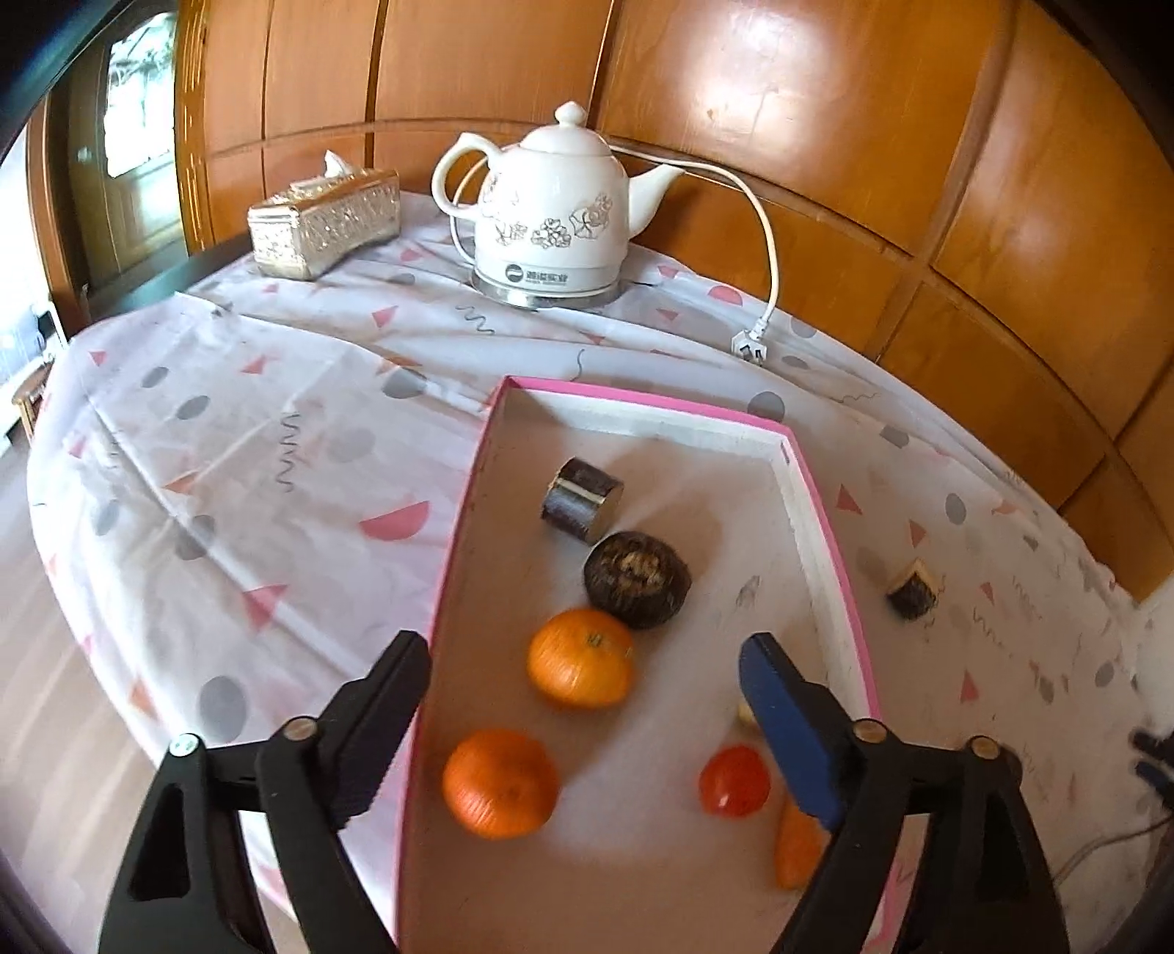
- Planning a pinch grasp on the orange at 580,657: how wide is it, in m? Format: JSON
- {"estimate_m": 0.039}
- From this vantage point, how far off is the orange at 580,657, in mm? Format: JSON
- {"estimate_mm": 155}
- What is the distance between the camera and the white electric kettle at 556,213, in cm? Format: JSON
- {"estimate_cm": 32.2}
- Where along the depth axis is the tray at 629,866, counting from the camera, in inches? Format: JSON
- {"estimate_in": 5.3}
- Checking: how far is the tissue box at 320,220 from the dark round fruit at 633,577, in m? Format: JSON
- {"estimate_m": 0.500}
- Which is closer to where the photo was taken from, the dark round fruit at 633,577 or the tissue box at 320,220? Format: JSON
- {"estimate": "dark round fruit"}
